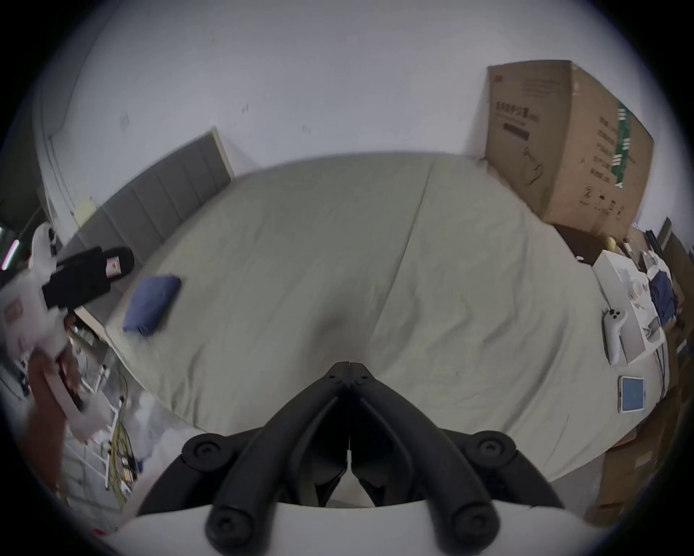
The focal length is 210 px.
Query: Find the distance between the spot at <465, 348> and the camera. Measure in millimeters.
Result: 252 millimeters
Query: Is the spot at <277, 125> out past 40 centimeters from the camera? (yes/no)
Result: yes
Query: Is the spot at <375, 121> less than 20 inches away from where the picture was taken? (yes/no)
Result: no
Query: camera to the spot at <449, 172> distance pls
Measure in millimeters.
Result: 648 millimeters
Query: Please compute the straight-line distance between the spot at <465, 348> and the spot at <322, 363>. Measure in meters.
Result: 0.208 meters
